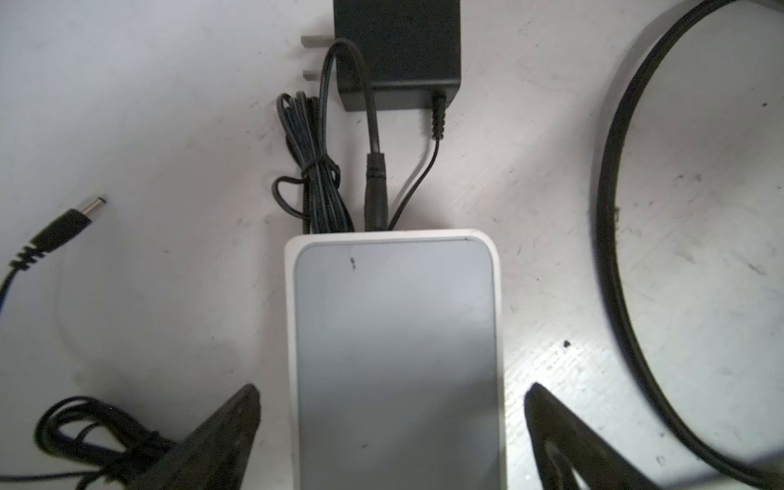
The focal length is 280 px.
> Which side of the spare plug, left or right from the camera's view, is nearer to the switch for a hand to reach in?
right
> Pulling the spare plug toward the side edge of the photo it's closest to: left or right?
left
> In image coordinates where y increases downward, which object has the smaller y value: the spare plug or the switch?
the spare plug
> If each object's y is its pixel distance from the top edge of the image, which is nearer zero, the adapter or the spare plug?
the adapter
